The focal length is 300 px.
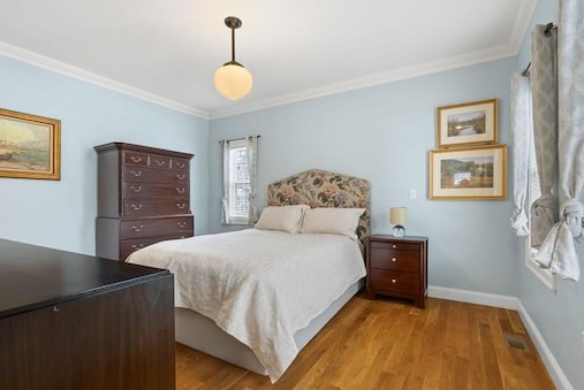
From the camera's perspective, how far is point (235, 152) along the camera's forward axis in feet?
15.7

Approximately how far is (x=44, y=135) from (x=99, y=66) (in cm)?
95

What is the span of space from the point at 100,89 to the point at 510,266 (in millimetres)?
4910

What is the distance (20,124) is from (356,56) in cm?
346

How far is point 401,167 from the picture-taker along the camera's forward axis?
343 cm

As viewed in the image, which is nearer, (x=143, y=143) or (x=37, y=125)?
(x=37, y=125)

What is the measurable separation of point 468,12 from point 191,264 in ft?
9.54

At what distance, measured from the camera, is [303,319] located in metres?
1.99

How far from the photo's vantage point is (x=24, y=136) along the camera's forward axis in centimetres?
292

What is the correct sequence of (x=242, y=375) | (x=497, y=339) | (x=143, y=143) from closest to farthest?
(x=242, y=375), (x=497, y=339), (x=143, y=143)

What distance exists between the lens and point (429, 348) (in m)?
2.17

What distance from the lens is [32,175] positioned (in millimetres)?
2977

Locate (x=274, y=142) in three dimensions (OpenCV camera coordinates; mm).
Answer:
(-256, -780, 4360)

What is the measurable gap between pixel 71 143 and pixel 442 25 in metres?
3.94

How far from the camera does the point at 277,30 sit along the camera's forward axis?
2.63m

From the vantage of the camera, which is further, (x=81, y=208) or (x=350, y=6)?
(x=81, y=208)

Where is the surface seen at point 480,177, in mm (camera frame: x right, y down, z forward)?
(1911, -174, 3008)

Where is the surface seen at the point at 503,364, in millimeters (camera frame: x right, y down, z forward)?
(1392, 1113, 1949)

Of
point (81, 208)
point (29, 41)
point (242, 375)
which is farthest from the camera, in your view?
point (81, 208)

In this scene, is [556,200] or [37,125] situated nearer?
[556,200]

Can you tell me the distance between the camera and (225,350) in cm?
199

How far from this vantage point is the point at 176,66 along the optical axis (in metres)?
3.30

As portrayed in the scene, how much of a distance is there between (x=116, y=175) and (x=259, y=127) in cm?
207
